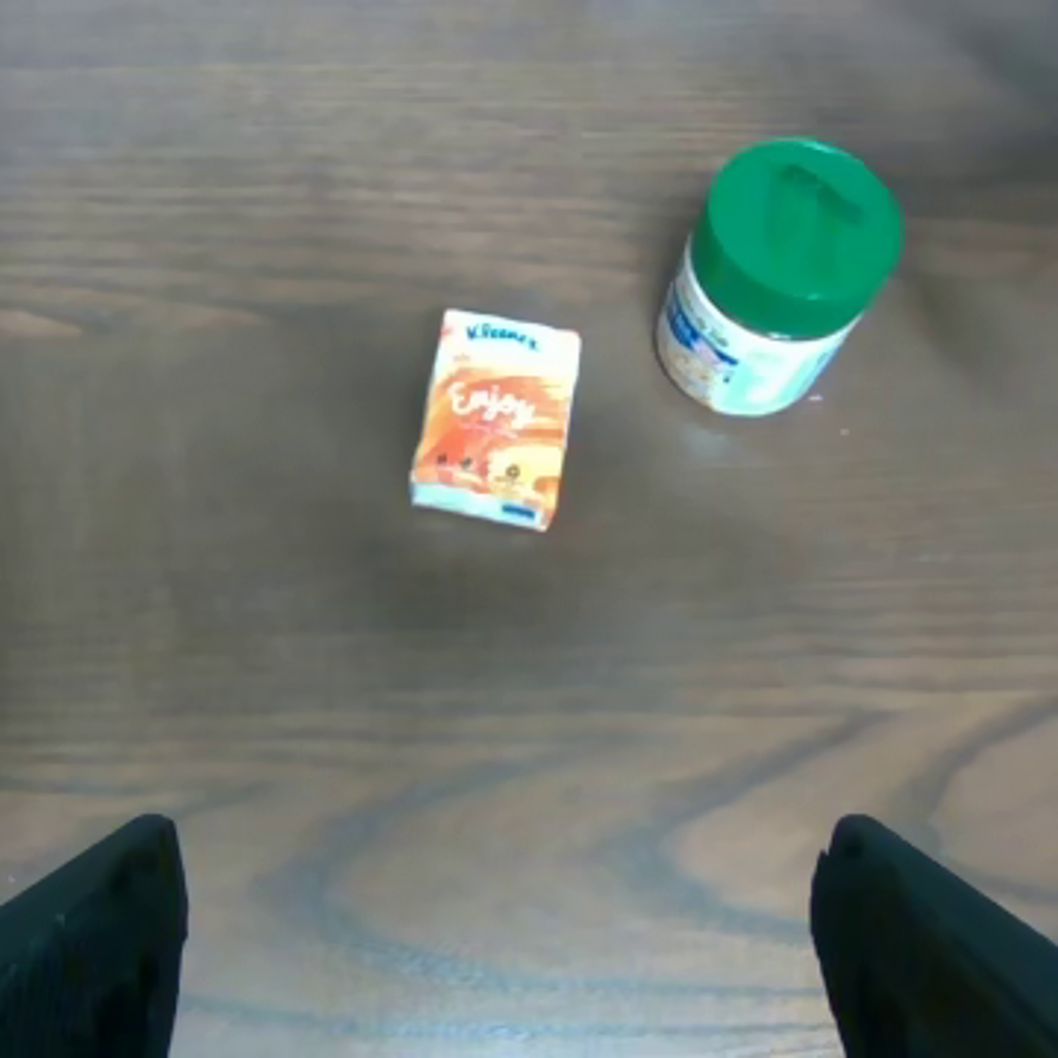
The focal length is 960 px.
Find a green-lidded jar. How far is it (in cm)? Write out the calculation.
Pixel: (792, 254)
Edges: (687, 393), (851, 156)
Span in the image = sqrt((851 - 687)^2 + (393 - 156)^2) = 288 px
Actual span ≈ 9.8 cm
Depth = focal length * actual span / span in the image = 960 * 9.8 / 288 = 32.7 cm
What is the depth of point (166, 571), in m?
0.343
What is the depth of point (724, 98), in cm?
44.2
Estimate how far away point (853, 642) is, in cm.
34.8
